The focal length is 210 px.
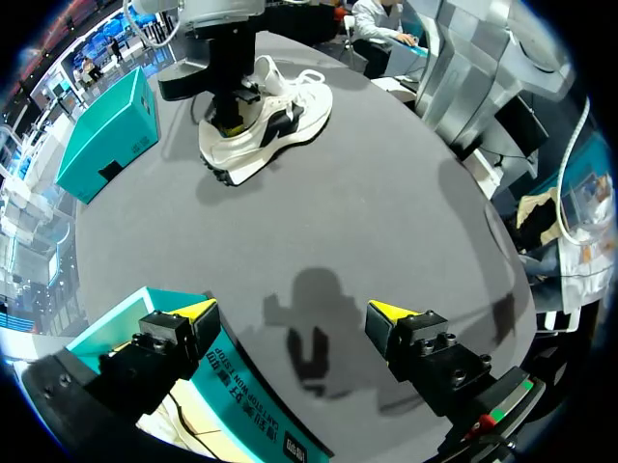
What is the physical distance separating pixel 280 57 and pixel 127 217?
0.668 meters

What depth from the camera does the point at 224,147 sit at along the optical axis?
0.900 ft

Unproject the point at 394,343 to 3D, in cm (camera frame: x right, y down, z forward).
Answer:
(4.0, 5.0, 7.3)

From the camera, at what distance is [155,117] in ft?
1.373

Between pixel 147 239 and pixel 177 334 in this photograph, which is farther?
pixel 147 239

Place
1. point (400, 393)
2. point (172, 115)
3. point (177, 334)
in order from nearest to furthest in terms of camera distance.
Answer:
point (177, 334)
point (400, 393)
point (172, 115)

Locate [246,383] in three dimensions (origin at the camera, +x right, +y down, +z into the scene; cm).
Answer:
(-7.2, 19.6, 20.1)

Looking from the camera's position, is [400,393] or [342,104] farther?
[342,104]

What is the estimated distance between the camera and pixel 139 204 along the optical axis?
1.068ft

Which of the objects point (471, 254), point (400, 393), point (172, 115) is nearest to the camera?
point (400, 393)

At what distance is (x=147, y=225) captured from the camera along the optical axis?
0.312 meters

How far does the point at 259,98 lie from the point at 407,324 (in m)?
0.246

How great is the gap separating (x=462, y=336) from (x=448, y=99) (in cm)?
73.8

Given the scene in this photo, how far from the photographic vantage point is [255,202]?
329mm

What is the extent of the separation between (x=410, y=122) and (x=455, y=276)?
1.231 ft

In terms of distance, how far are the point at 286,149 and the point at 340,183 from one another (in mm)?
123

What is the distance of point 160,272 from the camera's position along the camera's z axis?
285 millimetres

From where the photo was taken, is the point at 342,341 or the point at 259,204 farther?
the point at 259,204

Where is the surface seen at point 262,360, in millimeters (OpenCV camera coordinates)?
(-59, 187, 249)

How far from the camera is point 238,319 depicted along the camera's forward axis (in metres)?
0.268

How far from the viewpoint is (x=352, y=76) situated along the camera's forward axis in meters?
0.468

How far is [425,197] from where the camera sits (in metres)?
0.338

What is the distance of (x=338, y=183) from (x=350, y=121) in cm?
17.5
